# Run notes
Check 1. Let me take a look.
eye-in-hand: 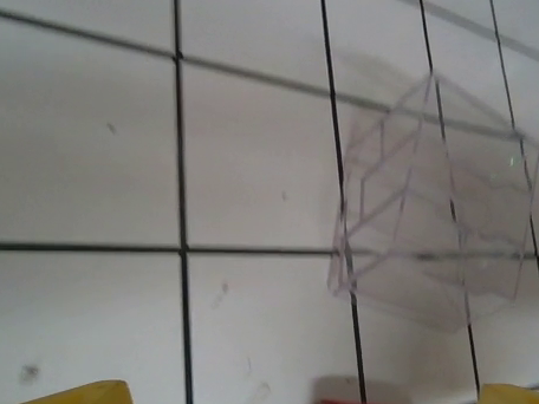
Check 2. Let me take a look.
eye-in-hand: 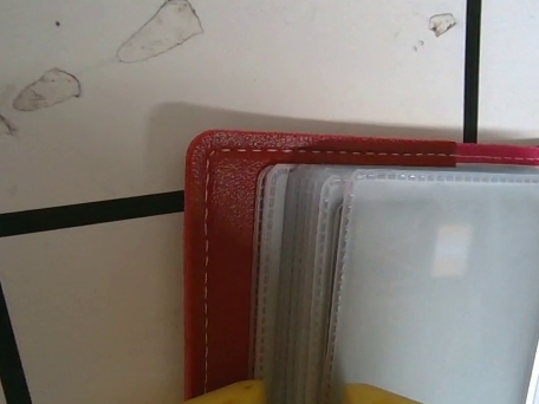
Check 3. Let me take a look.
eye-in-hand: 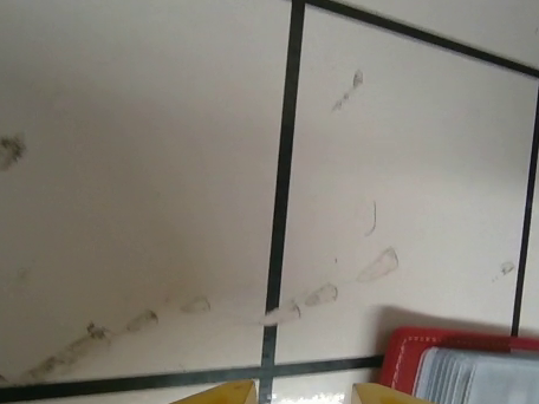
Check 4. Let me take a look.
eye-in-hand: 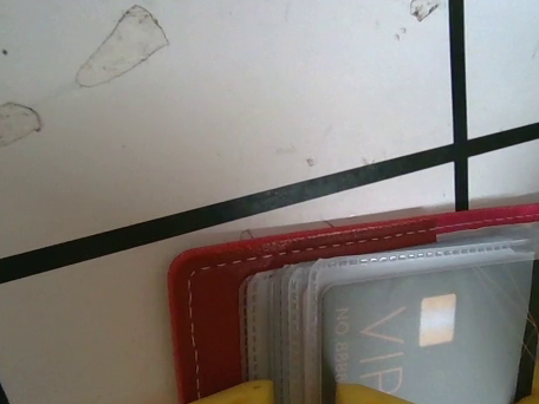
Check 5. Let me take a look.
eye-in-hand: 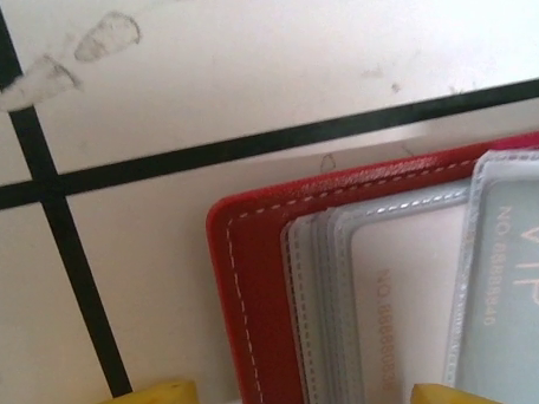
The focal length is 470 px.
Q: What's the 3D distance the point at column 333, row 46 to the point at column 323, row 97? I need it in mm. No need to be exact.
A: 9
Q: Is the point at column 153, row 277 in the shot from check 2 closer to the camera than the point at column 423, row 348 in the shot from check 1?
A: yes
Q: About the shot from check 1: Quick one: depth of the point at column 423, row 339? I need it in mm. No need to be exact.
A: 282
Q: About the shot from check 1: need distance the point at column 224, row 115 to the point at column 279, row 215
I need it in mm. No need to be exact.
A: 60
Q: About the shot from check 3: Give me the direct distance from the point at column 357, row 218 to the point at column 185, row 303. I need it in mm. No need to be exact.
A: 54
